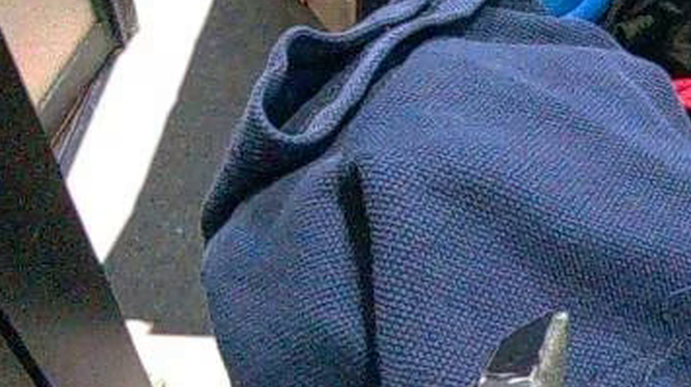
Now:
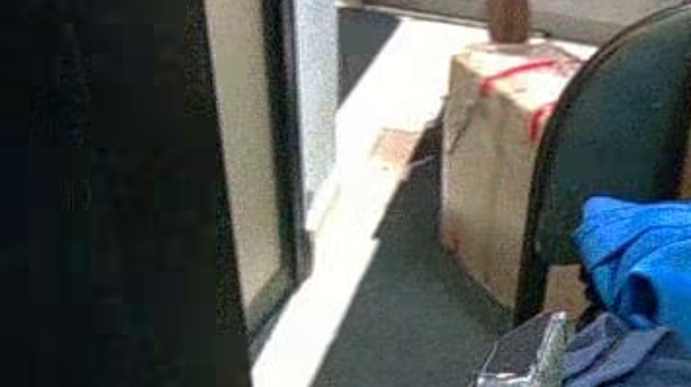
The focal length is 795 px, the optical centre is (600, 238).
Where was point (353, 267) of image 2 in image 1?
[188, 23]
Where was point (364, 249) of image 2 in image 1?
[200, 3]
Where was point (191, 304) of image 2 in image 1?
out of view
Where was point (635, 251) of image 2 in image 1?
out of view
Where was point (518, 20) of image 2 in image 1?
out of view
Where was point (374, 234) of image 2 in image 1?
out of view
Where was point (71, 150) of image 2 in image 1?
out of view
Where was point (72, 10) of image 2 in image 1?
out of view
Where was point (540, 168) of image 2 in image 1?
out of view
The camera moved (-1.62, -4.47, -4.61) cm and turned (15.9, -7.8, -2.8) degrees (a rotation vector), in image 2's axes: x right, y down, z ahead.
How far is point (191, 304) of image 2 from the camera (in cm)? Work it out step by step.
Same point in image 1: out of view, so can't triangulate
Depth by eye ≈ 38.1 cm
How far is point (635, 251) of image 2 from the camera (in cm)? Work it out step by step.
Same point in image 1: out of view, so can't triangulate
Depth by eye ≈ 31.4 cm
